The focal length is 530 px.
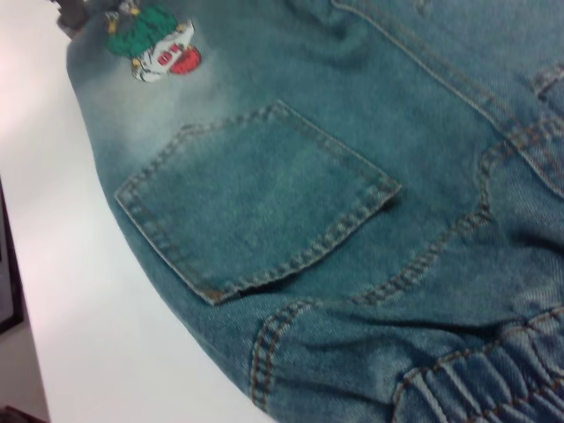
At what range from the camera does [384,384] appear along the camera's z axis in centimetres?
21.6

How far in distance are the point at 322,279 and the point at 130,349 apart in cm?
11.0

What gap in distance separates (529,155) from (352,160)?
0.291 feet

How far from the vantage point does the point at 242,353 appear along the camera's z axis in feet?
0.779

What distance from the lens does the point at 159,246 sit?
291 mm

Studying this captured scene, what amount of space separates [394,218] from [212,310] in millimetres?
100

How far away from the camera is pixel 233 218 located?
0.298 metres

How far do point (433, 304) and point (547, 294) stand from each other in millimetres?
45

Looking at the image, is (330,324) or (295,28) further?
(295,28)

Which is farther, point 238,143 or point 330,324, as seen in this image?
point 238,143

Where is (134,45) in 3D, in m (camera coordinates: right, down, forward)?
(-0.125, -0.137, 0.438)

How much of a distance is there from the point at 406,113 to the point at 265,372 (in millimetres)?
162

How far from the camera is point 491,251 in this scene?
23.9 cm

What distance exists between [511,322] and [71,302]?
0.238 meters

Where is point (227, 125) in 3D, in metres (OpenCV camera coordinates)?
(-0.039, -0.057, 0.348)

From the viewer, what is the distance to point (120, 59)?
16.99 inches

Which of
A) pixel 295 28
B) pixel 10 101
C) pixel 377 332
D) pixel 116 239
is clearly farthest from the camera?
pixel 10 101

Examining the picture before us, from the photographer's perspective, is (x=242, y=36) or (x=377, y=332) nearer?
(x=377, y=332)

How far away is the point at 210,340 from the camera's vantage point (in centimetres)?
24.6

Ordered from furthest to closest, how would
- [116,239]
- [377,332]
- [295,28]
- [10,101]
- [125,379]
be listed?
1. [10,101]
2. [295,28]
3. [116,239]
4. [125,379]
5. [377,332]

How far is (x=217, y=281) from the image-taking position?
0.267 metres

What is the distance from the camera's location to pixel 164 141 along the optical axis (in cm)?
35.3

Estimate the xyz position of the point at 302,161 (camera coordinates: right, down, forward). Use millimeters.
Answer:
(9, -30, 309)
